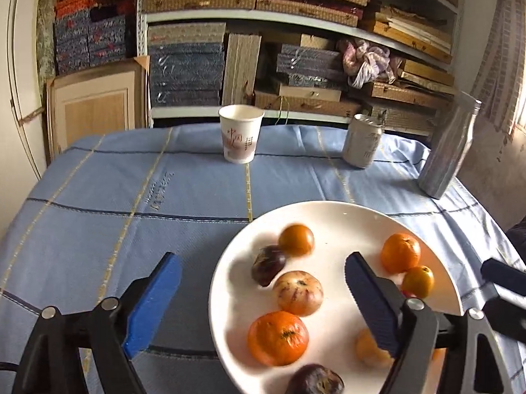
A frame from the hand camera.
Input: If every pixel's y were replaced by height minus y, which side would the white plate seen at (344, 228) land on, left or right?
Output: Right.
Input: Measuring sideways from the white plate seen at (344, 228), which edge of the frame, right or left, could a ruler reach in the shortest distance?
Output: Right.
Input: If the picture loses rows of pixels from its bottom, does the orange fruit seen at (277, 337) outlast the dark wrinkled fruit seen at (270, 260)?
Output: No.
